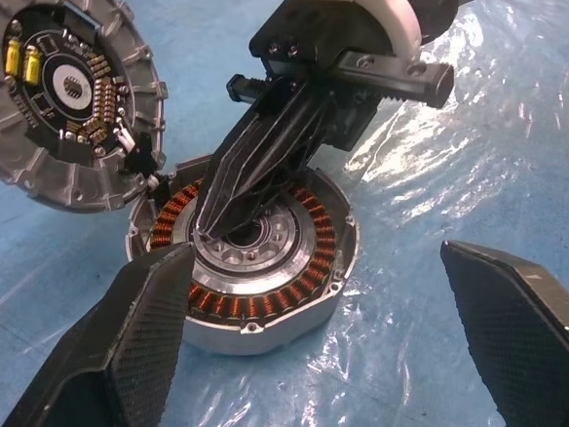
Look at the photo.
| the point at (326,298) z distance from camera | 0.135 metres. |
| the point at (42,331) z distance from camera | 0.155 metres. |
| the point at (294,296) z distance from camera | 0.143 metres. |
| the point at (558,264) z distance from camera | 0.194 metres. |
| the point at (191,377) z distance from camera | 0.146 metres. |
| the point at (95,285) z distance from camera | 0.170 metres. |
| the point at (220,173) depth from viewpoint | 0.148 metres. |
